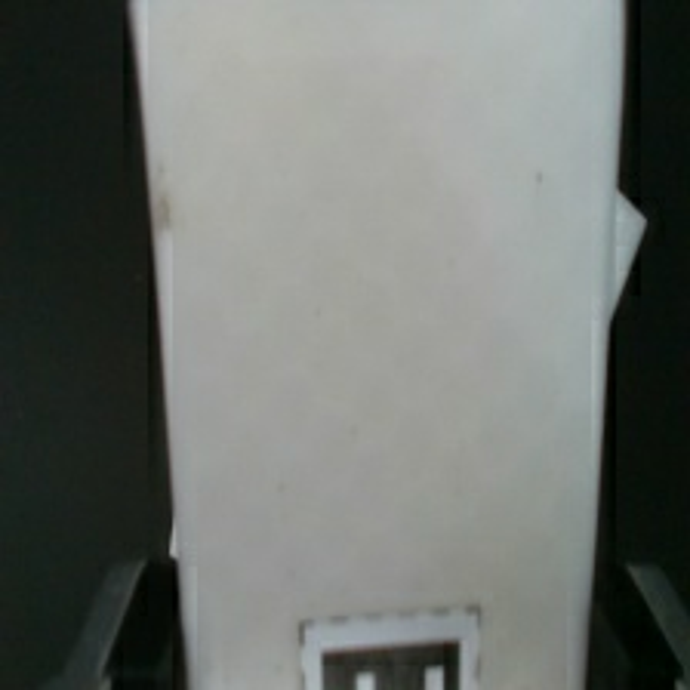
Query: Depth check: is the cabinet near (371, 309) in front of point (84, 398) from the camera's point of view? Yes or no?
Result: yes
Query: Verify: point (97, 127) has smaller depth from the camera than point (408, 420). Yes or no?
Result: no
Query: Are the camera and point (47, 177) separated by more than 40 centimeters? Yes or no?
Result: no
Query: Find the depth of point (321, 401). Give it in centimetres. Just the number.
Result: 5.8
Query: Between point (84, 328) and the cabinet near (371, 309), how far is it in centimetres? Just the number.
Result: 20.9
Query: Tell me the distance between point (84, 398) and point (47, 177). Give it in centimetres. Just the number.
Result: 5.9
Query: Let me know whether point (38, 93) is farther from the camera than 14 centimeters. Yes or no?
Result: yes
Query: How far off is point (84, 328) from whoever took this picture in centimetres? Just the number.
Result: 22.5
